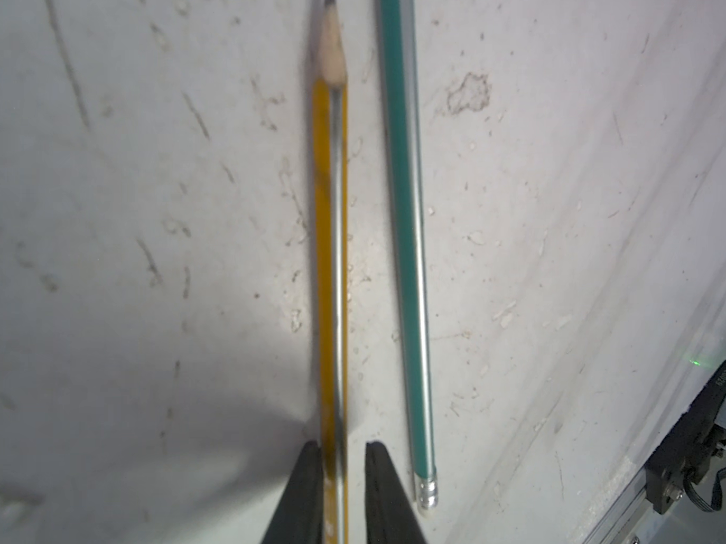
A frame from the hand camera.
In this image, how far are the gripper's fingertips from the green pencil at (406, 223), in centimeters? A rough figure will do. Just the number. 6
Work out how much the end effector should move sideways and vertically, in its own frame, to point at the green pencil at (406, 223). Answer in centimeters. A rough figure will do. right: 1 and up: 6
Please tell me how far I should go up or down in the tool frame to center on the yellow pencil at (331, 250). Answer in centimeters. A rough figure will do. up: 5
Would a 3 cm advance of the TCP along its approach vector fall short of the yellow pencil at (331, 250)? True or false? False
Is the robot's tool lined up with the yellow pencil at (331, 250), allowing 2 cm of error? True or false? False
